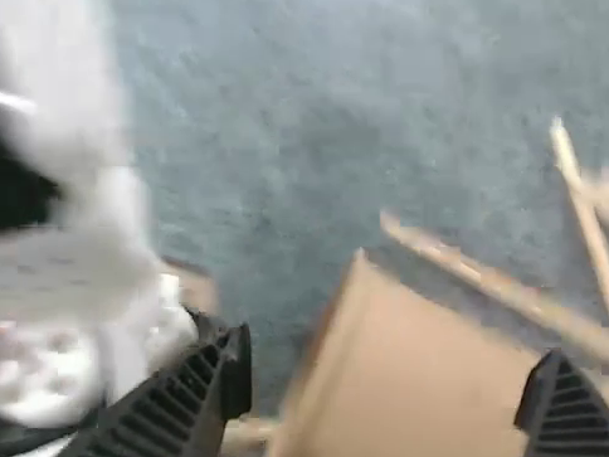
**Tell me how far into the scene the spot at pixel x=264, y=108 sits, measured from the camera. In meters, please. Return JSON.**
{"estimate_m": 0.258}

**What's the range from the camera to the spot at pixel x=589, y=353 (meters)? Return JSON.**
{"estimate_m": 0.198}

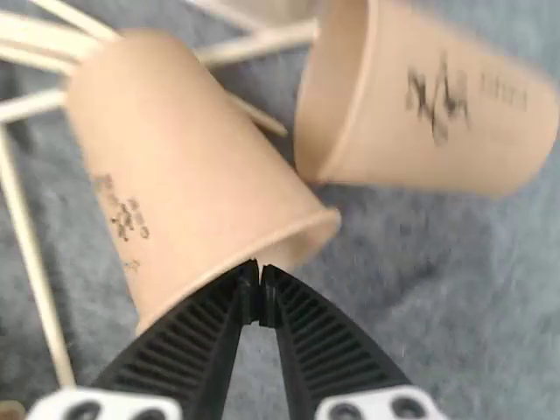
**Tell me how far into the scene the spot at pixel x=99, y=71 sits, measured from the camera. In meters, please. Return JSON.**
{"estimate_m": 0.129}

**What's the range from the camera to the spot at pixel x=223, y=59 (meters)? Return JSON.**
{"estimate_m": 0.183}

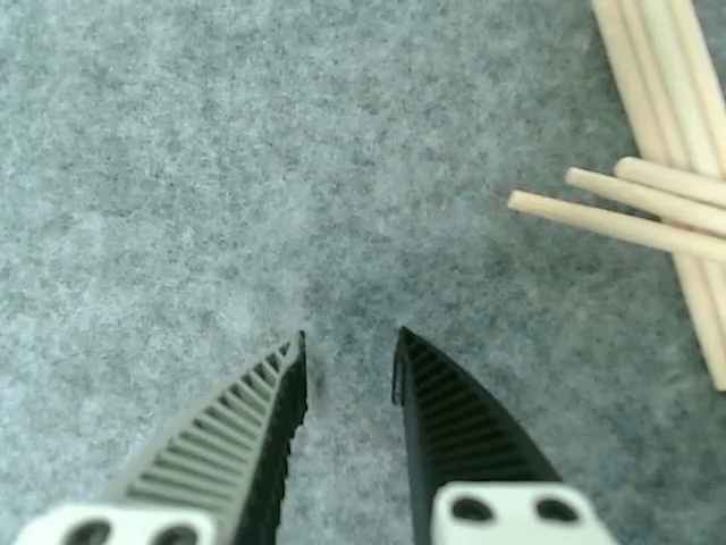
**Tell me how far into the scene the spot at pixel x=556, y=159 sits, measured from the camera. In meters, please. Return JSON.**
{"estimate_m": 0.135}

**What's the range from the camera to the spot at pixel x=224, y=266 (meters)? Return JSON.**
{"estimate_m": 0.142}

